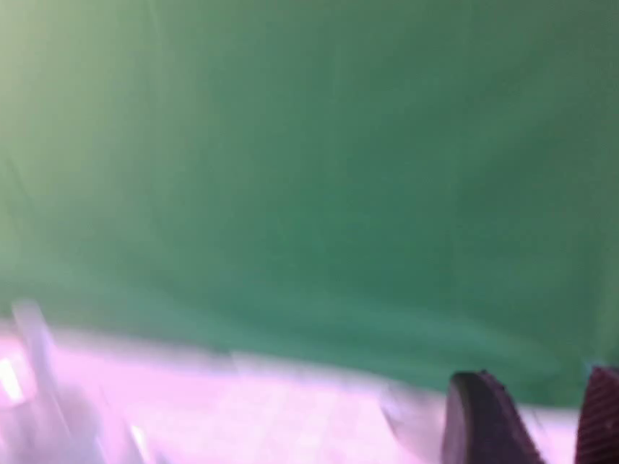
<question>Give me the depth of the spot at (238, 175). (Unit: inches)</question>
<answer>About 28 inches.</answer>
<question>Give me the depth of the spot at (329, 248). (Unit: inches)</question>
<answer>About 27 inches.</answer>
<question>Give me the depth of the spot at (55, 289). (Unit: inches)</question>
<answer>About 30 inches.</answer>
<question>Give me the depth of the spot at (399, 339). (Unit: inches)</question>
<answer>About 27 inches.</answer>
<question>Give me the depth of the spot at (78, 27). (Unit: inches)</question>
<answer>About 28 inches.</answer>
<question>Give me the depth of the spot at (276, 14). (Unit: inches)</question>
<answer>About 26 inches.</answer>
